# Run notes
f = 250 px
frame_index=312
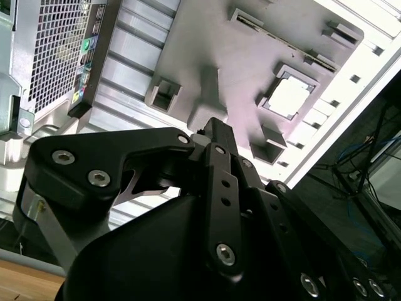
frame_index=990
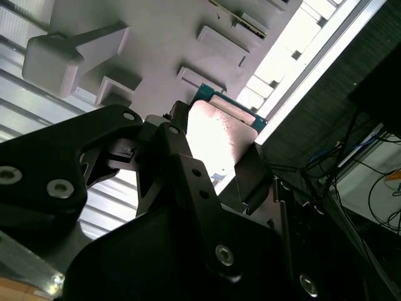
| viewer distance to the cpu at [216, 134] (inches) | 6.0 |
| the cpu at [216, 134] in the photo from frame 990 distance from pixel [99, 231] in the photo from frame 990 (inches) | 15.0 |
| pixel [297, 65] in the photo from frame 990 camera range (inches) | 11.2 |
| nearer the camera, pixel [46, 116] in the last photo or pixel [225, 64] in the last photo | pixel [225, 64] in the last photo |
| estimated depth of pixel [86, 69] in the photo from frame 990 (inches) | 7.8 |
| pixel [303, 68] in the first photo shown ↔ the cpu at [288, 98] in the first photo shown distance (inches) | 1.7 |
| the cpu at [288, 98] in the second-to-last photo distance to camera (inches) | 12.9 |
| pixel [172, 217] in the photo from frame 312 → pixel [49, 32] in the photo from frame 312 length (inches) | 7.9 |
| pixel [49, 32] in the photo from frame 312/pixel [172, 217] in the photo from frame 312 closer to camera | pixel [172, 217] in the photo from frame 312 |
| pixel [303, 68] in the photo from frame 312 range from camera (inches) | 12.6 |
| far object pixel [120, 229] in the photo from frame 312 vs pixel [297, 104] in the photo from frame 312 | pixel [297, 104] in the photo from frame 312 |
